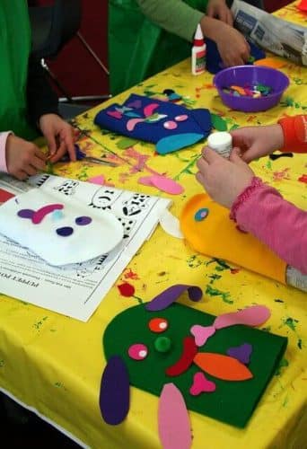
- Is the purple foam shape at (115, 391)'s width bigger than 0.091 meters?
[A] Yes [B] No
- B
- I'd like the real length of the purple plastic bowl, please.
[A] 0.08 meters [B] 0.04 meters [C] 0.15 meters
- C
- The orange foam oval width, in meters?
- 0.03 meters
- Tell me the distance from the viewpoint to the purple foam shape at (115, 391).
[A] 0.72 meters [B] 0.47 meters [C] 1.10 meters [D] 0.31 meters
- C
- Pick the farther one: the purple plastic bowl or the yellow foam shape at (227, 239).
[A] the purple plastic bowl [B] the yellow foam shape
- A
